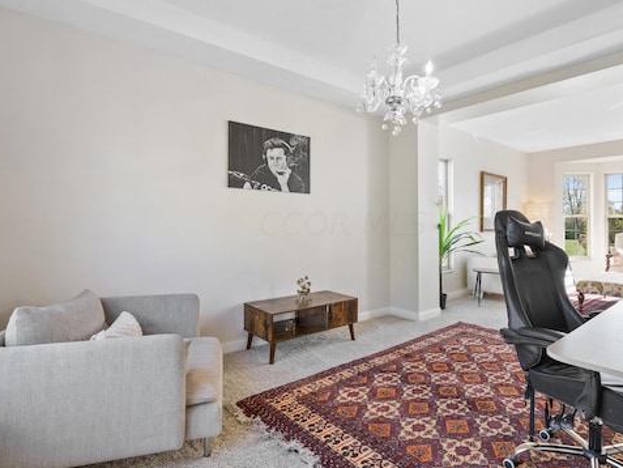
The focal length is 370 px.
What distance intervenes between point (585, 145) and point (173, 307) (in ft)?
24.8

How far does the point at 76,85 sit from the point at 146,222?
1075 mm

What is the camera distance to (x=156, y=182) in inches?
120

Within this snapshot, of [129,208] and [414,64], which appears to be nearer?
[129,208]

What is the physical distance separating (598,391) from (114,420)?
2.02 metres

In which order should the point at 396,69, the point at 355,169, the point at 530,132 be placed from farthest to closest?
the point at 530,132 → the point at 355,169 → the point at 396,69

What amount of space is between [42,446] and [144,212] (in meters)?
1.71

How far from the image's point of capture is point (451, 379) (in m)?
2.70

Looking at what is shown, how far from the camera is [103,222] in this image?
2846 millimetres

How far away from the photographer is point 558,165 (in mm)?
6864

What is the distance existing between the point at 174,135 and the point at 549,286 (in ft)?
9.69

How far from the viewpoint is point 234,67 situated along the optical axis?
3.26 metres

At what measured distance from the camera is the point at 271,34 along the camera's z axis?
10.0ft

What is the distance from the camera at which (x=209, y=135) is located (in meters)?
3.28

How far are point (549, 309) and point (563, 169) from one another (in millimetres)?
6408

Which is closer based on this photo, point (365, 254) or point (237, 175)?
point (237, 175)

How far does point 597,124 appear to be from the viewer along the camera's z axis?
5204mm

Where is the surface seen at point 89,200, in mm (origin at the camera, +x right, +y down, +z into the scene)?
(-1589, -247, 2786)

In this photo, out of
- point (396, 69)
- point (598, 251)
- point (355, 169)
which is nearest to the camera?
point (396, 69)

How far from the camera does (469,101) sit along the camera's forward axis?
12.1ft

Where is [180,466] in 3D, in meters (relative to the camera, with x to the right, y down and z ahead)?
(-0.63, 1.13, 1.89)

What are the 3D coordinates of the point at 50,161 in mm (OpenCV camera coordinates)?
(-1770, -502, 2649)

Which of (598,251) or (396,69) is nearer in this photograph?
(396,69)
